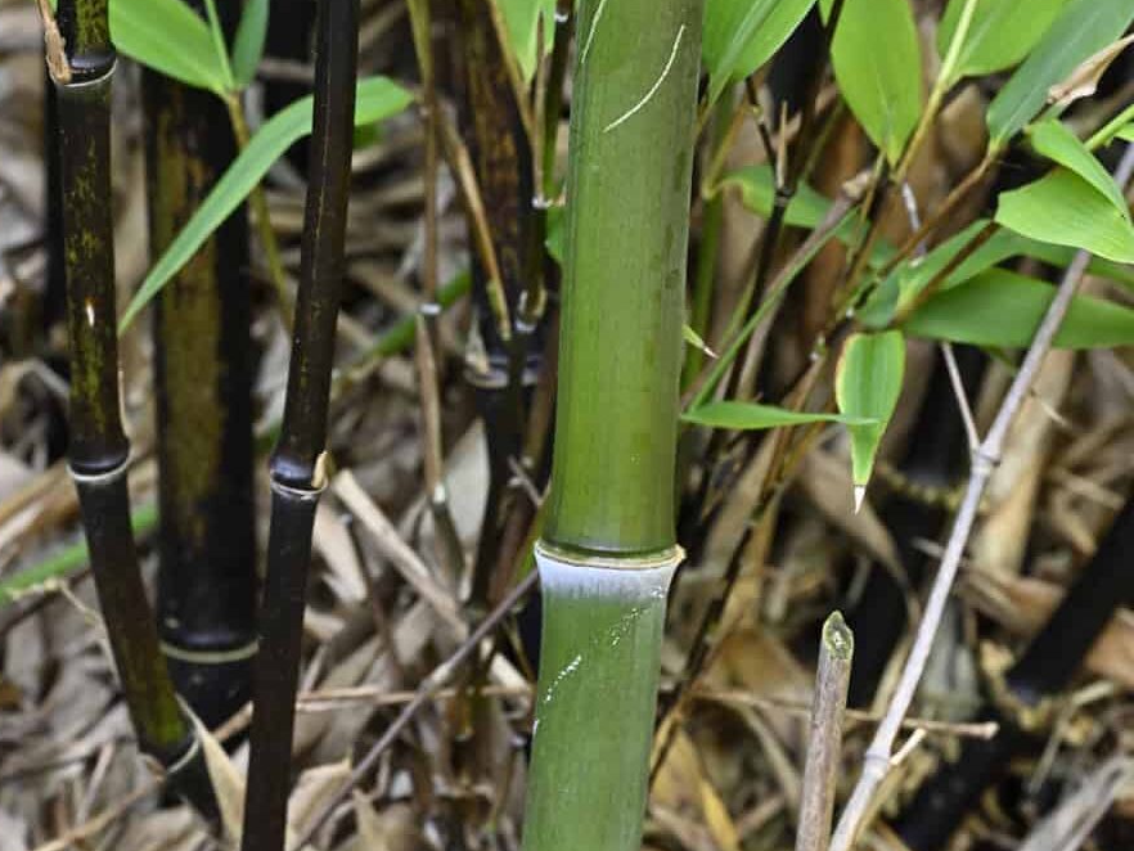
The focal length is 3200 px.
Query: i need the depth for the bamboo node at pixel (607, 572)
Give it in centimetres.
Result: It's about 66.1 centimetres away.
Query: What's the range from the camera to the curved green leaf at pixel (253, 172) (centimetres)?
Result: Roughly 72.3 centimetres from the viewpoint.
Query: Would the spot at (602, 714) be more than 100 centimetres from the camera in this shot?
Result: No
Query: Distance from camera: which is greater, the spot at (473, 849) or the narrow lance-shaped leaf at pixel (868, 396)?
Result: Farther: the spot at (473, 849)
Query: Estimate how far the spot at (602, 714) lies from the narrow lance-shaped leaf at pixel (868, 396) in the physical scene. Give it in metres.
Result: They're about 0.099 metres apart.
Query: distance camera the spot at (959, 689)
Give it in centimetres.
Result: Close to 93.9 centimetres.
